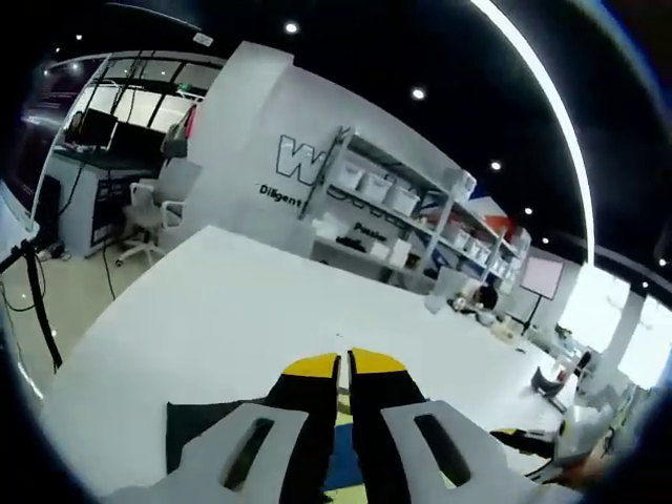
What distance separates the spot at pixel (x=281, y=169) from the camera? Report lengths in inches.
~94.1 in

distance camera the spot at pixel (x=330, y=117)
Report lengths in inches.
~93.5 in

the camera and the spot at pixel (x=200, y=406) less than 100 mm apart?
No

